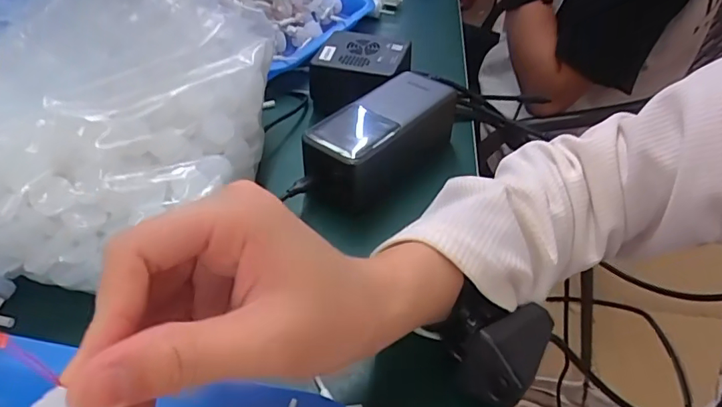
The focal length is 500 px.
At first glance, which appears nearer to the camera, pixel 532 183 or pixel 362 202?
pixel 532 183

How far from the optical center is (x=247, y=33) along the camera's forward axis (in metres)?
0.371

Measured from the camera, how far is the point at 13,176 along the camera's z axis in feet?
0.859

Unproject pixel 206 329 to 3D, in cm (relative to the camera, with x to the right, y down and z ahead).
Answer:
(-4.7, 3.8, 15.1)

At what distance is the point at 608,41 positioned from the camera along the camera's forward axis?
24.36 inches

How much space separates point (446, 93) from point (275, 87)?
174mm

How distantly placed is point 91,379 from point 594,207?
27.4 centimetres

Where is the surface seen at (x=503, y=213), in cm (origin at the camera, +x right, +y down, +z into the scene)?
(7.2, 0.5, 25.4)

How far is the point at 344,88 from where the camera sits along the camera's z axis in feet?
1.442

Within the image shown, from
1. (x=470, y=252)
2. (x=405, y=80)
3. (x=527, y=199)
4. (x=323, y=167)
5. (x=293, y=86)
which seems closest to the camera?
(x=470, y=252)

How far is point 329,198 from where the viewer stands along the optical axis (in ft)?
1.163

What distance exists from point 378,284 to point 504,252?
7.5 centimetres

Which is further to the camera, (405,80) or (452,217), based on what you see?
(405,80)

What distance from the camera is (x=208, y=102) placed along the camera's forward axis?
0.322 m

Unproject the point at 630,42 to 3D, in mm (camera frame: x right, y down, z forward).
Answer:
(333, -199, 619)

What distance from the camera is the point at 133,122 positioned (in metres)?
0.287

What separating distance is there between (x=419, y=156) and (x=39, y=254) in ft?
0.826

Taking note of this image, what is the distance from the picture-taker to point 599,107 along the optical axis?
2.193 ft

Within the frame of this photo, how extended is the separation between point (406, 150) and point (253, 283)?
8.65 inches

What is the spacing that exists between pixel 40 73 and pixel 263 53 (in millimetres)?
147

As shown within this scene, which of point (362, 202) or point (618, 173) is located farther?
point (362, 202)

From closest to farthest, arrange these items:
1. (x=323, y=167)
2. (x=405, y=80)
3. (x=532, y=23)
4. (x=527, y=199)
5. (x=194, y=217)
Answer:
1. (x=194, y=217)
2. (x=527, y=199)
3. (x=323, y=167)
4. (x=405, y=80)
5. (x=532, y=23)

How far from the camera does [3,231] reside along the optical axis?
26.1 centimetres
